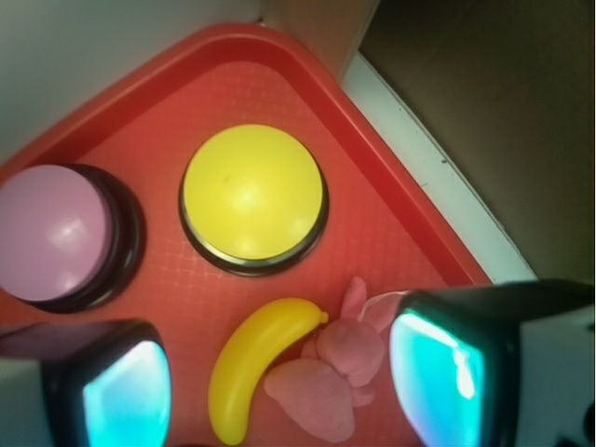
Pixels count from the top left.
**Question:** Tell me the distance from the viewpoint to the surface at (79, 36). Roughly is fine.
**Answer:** 14 centimeters

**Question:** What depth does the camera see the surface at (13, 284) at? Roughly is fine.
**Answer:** 14 centimeters

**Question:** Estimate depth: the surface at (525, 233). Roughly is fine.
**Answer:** 19 centimeters

